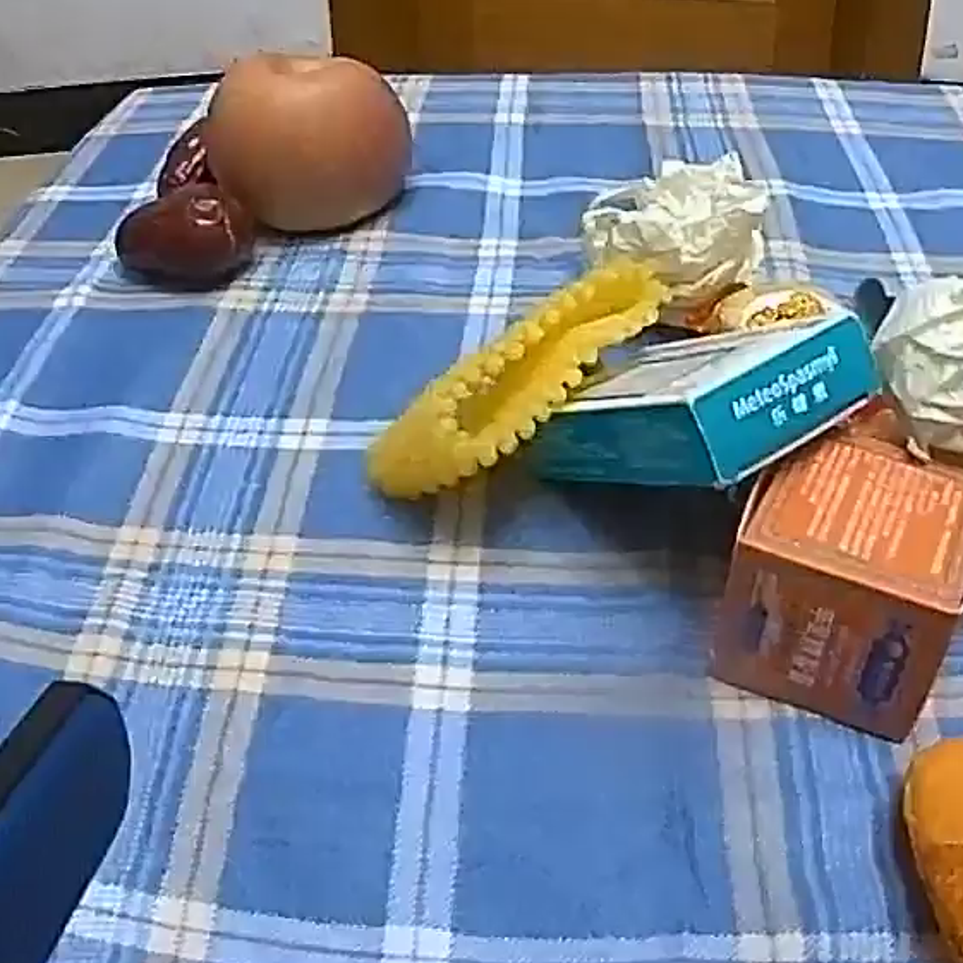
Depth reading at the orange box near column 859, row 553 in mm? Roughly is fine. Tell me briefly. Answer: Somewhere near 200 mm.
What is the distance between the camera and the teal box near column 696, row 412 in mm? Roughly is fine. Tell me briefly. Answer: Somewhere near 204 mm.
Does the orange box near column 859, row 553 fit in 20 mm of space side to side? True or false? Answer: false
